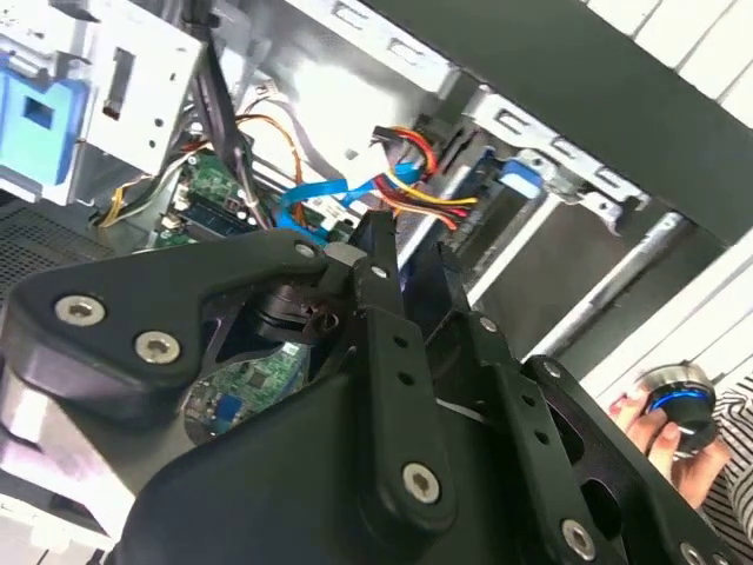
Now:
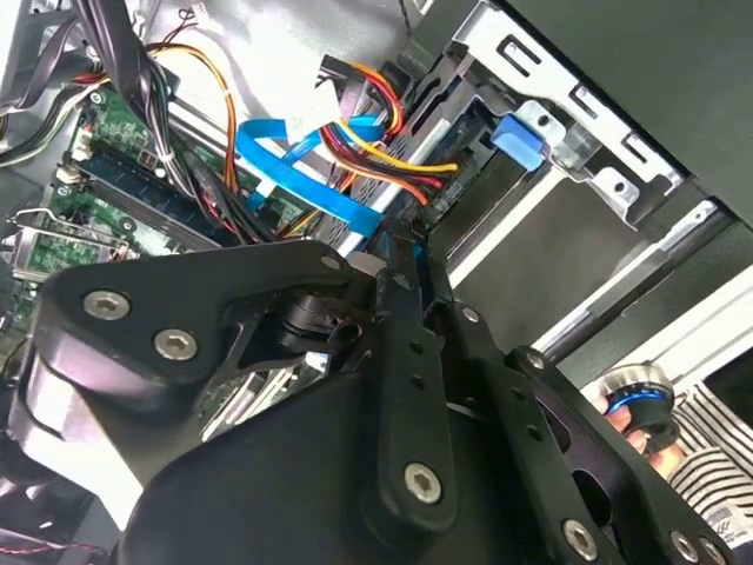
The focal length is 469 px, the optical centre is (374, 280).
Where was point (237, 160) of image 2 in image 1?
[305, 203]
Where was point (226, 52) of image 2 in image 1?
[291, 115]
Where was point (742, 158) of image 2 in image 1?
[690, 180]
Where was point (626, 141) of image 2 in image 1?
[599, 173]
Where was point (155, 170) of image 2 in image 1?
[237, 213]
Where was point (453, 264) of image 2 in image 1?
[479, 275]
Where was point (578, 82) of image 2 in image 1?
[557, 136]
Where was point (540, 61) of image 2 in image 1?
[527, 124]
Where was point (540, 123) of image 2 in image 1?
[536, 164]
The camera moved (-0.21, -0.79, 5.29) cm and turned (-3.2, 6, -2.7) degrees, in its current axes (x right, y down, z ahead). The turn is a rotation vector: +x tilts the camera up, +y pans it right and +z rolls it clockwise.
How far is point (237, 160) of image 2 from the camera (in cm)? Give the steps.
Match in image 1: (305, 203)
Lens distortion: small
With the camera's turn undone = (305, 203) rotated by (3.2, -6, 2.7) degrees = (257, 169)
Parallax in x = 257 − 237 = 20 px
Pixels from centre = 257 − 374 = -117 px
Depth = (focal length × move right − pixels from centre × move ahead) ÷ parallax = (469 × (-0.21) − (-117) × 5.29) ÷ 20 = (-98.49 − (-618.93)) ÷ 20 = 520.44 ÷ 20 = 26.0 cm
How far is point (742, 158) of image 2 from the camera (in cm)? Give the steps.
Match in image 1: (690, 180)
Lens distortion: small
With the camera's turn undone = (690, 180) rotated by (3.2, -6, 2.7) degrees = (631, 173)
Parallax in x = 631 − 742 = -111 px
Pixels from centre = 631 − 374 = 257 px
Depth = (focal length × move right − pixels from centre × move ahead) ÷ parallax = (469 × (-0.21) − 257 × 5.29) ÷ (-111) = (-98.49 − 1359.53) ÷ (-111) = -1458.02 ÷ (-111) = 13.1 cm
